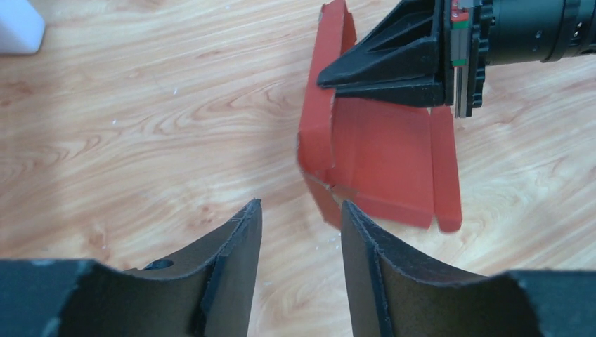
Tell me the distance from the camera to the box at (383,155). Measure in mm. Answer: 281 mm
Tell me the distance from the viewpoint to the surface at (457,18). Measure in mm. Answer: 150 mm
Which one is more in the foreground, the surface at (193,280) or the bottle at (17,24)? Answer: the surface at (193,280)
